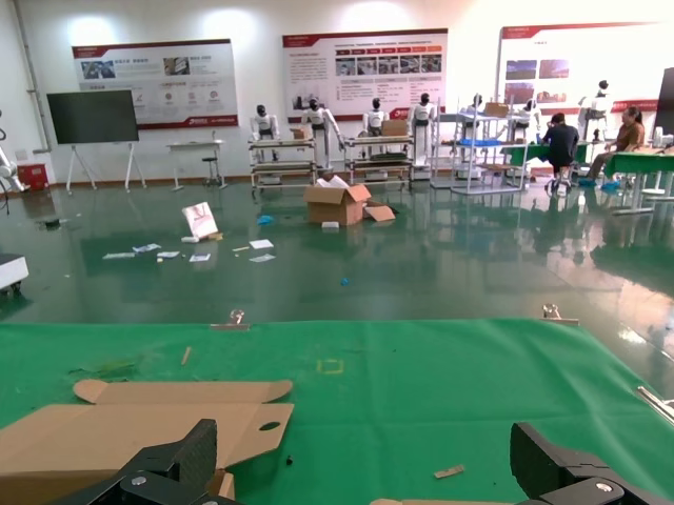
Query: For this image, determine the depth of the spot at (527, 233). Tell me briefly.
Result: 4.48 m from the camera.
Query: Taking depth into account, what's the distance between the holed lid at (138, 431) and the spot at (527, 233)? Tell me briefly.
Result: It's about 4.64 m.
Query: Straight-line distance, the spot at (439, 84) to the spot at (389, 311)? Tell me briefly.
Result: 5.69 m
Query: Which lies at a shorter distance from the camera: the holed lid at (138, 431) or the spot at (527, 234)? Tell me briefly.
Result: That's the holed lid at (138, 431).
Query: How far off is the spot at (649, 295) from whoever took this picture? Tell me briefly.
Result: The depth is 2.97 m.
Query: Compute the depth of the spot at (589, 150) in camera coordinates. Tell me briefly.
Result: Close to 6.48 m.
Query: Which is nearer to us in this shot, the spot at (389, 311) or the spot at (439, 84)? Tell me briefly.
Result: The spot at (389, 311), it seems.
